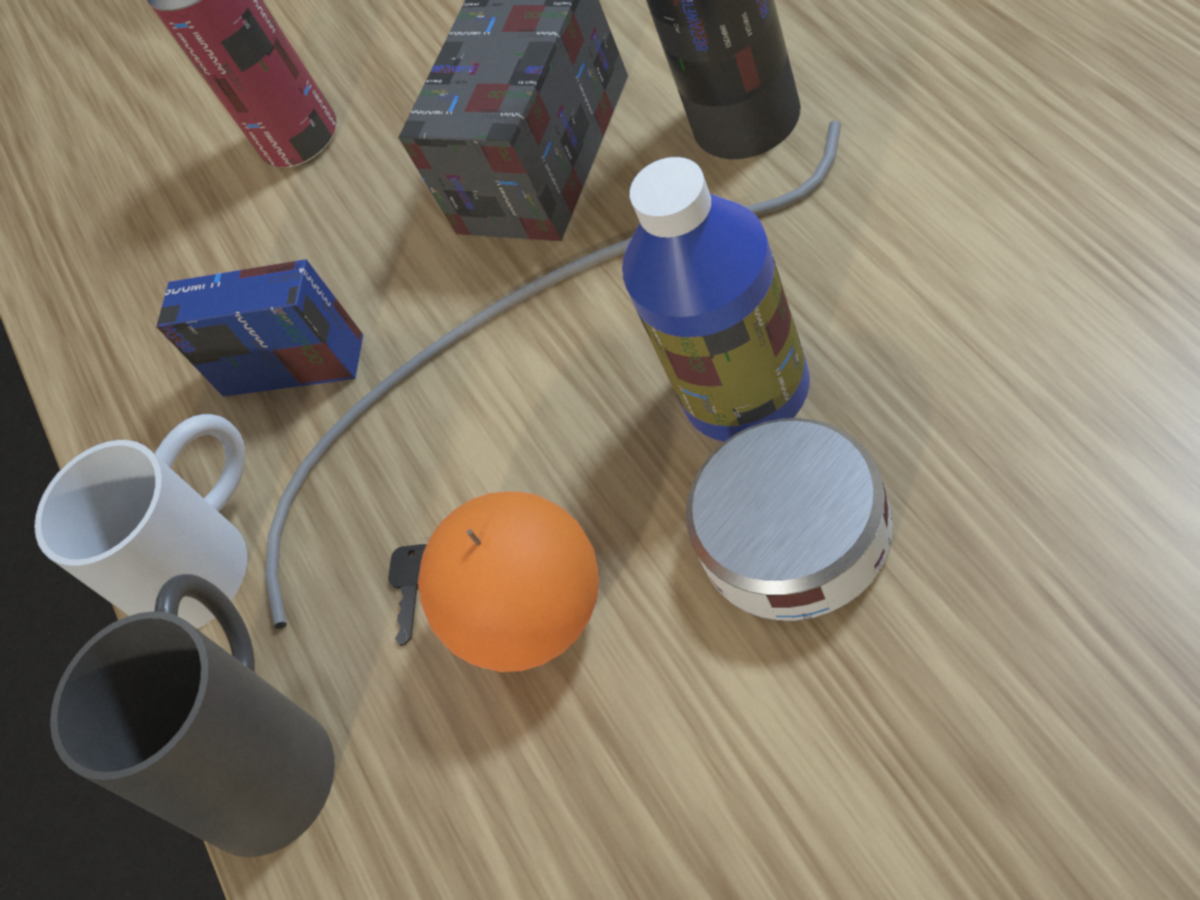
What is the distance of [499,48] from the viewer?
28.41 inches

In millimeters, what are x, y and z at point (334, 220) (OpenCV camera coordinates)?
(-155, -134, 811)

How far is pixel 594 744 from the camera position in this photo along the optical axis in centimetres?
59.2

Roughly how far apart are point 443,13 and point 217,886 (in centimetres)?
92.3

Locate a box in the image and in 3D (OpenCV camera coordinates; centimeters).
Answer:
(261, 328), at (-17.2, -6.2, 70.6)

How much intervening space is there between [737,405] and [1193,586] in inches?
7.94

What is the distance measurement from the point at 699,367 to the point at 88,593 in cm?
124.5

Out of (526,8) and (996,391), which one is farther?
(526,8)

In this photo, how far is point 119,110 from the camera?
932 millimetres

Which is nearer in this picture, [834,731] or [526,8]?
[834,731]

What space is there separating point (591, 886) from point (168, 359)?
0.407 meters

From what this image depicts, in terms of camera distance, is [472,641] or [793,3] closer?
[472,641]

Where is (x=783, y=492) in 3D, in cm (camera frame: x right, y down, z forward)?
(7.8, 1.8, 58.7)

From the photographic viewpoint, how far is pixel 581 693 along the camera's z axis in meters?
0.606

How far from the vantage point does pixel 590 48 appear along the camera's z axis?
75.0 centimetres

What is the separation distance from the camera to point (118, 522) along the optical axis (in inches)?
27.45

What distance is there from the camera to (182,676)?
604mm

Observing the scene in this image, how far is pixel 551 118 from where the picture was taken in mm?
719
